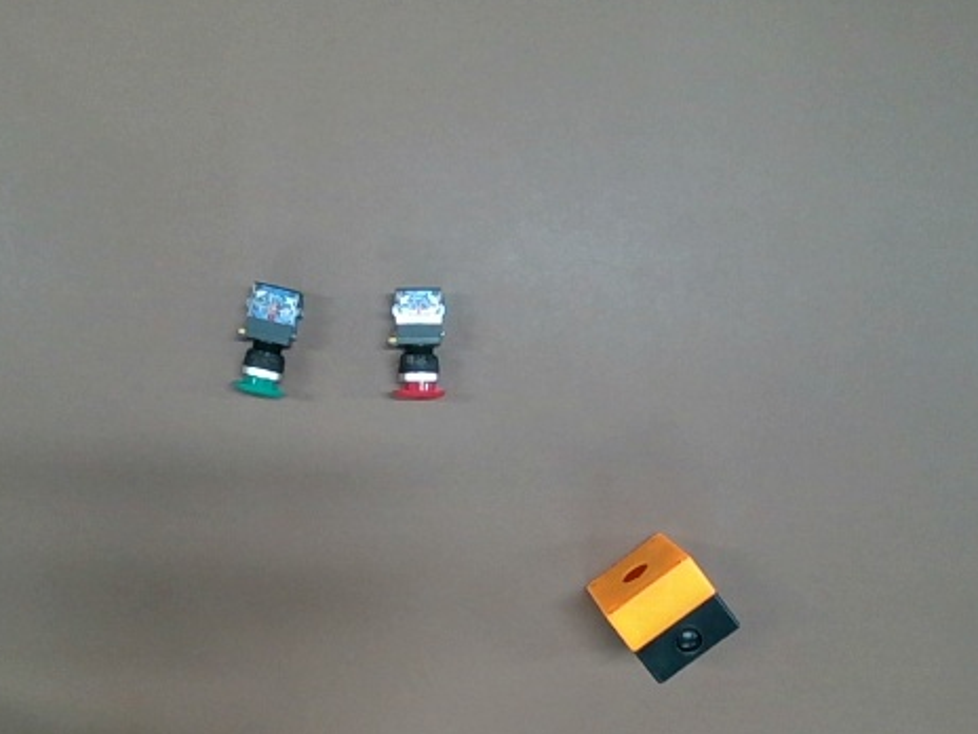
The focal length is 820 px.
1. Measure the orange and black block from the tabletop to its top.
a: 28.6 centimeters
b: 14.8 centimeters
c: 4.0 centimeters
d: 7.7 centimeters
d
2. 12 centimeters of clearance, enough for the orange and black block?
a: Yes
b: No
a
